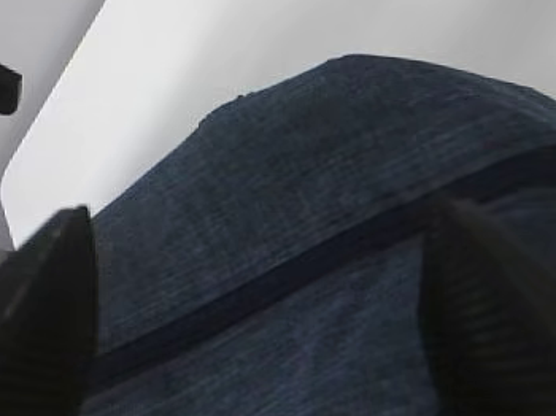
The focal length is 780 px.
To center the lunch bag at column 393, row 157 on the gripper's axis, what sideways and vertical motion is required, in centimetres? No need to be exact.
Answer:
Right by 3 centimetres, down by 2 centimetres
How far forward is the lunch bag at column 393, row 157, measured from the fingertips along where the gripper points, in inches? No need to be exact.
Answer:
3 inches
